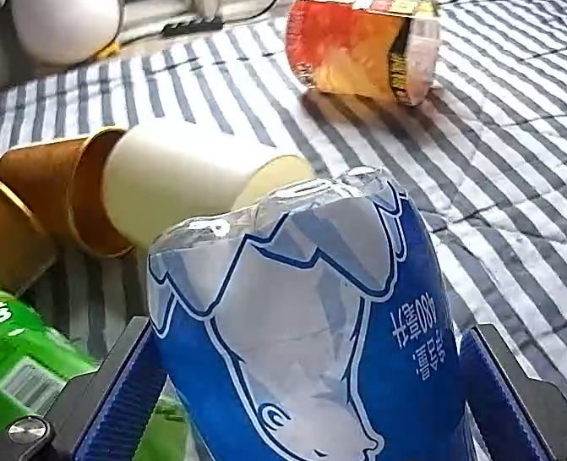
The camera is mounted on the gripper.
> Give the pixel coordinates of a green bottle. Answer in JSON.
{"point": [16, 364]}
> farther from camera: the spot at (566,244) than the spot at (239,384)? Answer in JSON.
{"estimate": true}
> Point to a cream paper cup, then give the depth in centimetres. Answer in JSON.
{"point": [193, 186], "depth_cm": 22.6}
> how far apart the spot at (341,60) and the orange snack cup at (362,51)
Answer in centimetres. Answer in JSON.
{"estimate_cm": 1.8}
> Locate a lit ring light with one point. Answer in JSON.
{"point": null}
